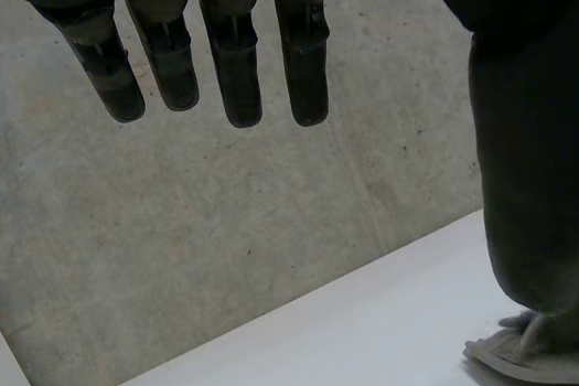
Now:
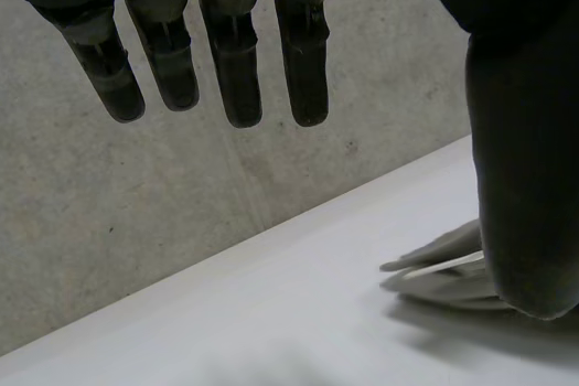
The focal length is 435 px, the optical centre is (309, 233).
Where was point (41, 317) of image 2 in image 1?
[189, 332]
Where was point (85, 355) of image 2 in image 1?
[241, 371]
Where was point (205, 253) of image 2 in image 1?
[333, 274]
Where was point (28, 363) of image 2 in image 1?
[186, 374]
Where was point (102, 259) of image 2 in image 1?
[241, 280]
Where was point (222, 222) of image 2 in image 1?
[348, 245]
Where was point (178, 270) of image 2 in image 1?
[307, 291]
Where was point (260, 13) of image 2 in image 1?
[385, 43]
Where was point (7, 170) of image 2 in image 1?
[165, 199]
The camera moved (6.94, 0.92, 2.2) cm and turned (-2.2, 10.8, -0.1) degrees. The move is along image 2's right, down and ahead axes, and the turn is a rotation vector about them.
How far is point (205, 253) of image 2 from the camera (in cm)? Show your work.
In image 1: (333, 274)
Lens distortion: small
Corrected for the turn = (333, 274) rotated by (2.2, -10.8, 0.1) degrees = (251, 257)
Shift in x = 251 - 205 = 46 px
Pixels from centre = 251 - 309 = -58 px
Depth = (focal length · move right - pixels from centre · move ahead) / shift = (435 · 6.94 - (-58) · 2.2) / 46 = (3018.9 - (-127.6)) / 46 = 3146.5 / 46 = 68.4 cm
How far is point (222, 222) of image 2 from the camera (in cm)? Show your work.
In image 1: (348, 245)
Lens distortion: small
Corrected for the turn = (348, 245) rotated by (2.2, -10.8, 0.1) degrees = (266, 228)
Shift in x = 266 - 222 = 44 px
Pixels from centre = 266 - 309 = -43 px
Depth = (focal length · move right - pixels from centre · move ahead) / shift = (435 · 6.94 - (-43) · 2.2) / 44 = (3018.9 - (-94.6)) / 44 = 3113.5 / 44 = 70.8 cm
